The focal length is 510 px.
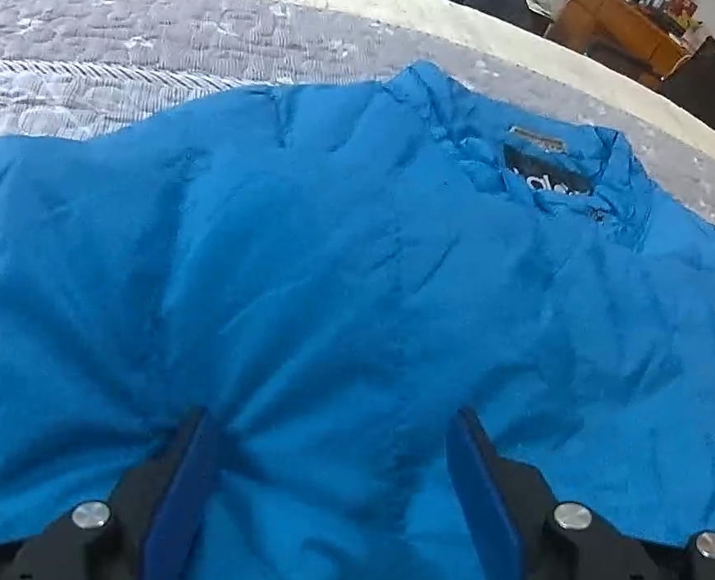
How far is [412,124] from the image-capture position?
244mm

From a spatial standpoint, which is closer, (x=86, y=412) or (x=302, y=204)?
(x=86, y=412)

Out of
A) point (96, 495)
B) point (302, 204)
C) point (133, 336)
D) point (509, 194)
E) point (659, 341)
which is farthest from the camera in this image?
point (509, 194)

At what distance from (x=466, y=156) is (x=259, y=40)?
15.8 cm

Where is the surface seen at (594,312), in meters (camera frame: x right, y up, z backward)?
(0.089, -0.008, -0.174)

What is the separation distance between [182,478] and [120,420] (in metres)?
0.03

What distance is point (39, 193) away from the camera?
11.5 centimetres

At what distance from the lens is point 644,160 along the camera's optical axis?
0.38 meters

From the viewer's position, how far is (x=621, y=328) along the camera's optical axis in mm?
177

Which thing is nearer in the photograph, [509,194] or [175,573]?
[175,573]

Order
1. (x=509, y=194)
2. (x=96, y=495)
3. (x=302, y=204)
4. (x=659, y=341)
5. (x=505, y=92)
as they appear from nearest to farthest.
(x=96, y=495) < (x=302, y=204) < (x=659, y=341) < (x=509, y=194) < (x=505, y=92)

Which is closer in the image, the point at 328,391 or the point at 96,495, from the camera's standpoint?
the point at 96,495

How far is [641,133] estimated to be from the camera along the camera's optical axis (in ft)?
1.38

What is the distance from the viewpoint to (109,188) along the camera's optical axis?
126 millimetres

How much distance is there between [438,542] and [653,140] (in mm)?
469

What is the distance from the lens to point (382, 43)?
0.35 metres

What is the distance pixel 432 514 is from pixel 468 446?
0.091 feet

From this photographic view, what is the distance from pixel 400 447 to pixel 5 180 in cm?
12.9

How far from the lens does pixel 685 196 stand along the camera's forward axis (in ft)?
1.22

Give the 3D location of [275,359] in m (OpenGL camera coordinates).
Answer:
(-0.020, -0.017, -0.119)

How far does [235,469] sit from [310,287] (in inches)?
1.97

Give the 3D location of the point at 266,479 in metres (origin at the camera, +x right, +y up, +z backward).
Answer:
(-0.020, -0.043, -0.108)

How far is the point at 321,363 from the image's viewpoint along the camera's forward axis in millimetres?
121
